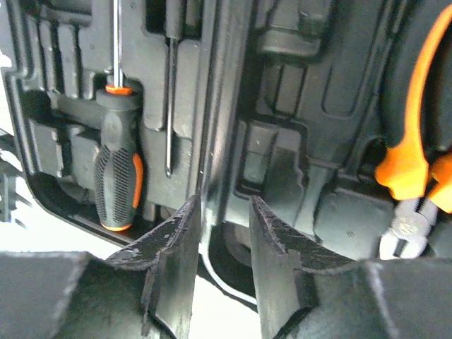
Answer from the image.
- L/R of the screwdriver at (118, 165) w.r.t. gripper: left
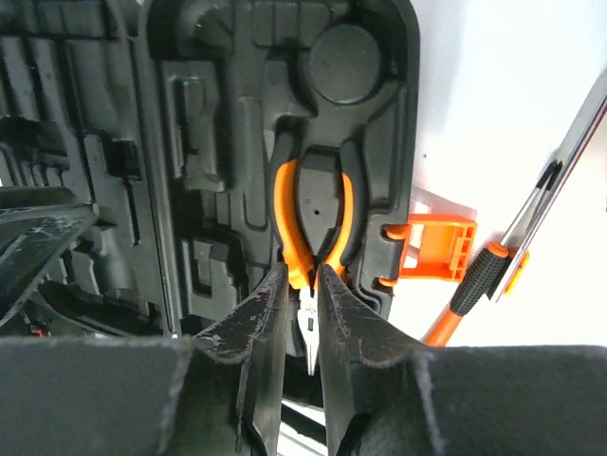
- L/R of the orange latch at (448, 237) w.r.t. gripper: right
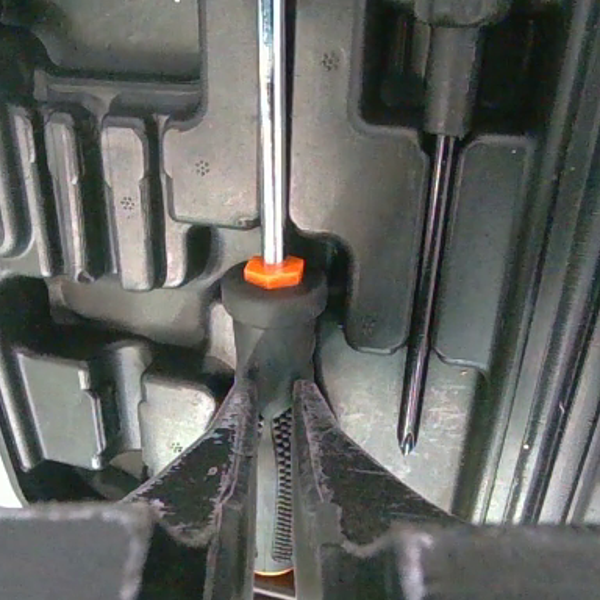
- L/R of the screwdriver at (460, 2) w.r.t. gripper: right
